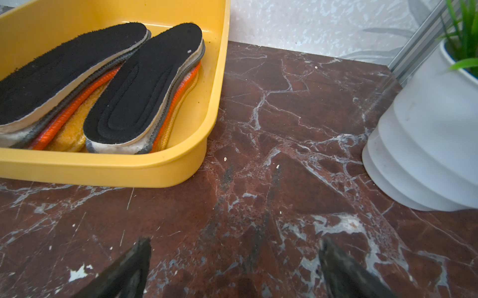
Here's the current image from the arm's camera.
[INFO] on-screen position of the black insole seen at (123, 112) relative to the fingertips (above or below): above
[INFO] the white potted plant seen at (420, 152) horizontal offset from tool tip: right 6.1 inches
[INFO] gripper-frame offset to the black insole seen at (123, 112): left 4.4 inches, up 1.7 inches, forward 4.1 inches
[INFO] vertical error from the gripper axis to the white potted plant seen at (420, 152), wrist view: up 0.9 inches
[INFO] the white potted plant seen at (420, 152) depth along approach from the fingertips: 2.5 inches
